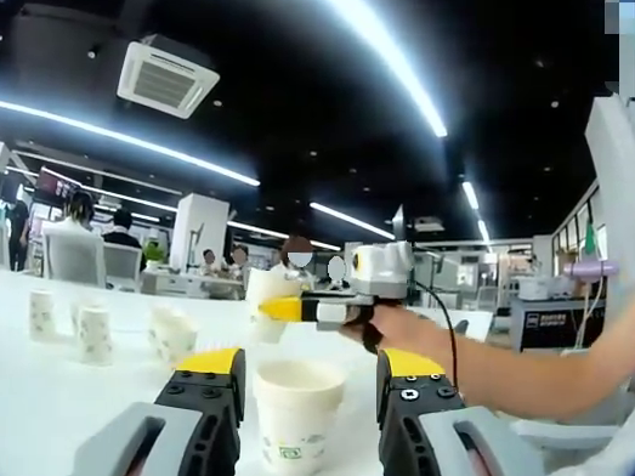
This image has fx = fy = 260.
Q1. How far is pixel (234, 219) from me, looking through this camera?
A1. 538.2 centimetres.

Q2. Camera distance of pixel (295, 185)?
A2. 441.8 centimetres.

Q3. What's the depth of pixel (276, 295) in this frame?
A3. 31.0 centimetres.

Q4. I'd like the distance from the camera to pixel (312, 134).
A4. 297.3 centimetres.

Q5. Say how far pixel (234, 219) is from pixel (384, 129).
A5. 378.7 centimetres.

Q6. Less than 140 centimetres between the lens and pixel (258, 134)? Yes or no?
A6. No.

